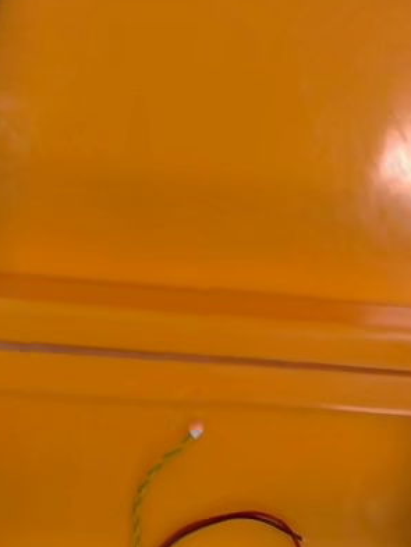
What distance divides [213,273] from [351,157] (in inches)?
3.15

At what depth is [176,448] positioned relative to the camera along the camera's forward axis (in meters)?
0.250

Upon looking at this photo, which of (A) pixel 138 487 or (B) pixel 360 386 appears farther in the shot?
(A) pixel 138 487

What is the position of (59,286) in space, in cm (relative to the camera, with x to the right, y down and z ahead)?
(-6.0, 0.5, 22.3)

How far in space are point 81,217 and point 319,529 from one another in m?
0.187

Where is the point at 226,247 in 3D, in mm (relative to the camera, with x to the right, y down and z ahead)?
(9, -11, 251)

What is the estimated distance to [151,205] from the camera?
0.247 metres

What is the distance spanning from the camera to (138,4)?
245 millimetres

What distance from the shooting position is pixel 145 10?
0.805 ft

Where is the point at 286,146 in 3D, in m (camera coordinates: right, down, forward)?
(0.035, -0.055, 0.253)

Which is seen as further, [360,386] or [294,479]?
[294,479]

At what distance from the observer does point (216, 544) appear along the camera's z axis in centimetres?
25.4

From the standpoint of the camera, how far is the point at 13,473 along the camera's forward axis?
243 mm

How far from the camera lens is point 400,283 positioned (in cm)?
26.1

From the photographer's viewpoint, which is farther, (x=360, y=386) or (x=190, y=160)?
(x=190, y=160)

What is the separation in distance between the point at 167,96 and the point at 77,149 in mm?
45

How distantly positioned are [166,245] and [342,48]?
11.5 centimetres

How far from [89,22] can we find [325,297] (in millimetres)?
157

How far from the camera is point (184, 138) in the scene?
248 mm

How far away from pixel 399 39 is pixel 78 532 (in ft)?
0.877

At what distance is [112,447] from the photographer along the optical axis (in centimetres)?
24.8
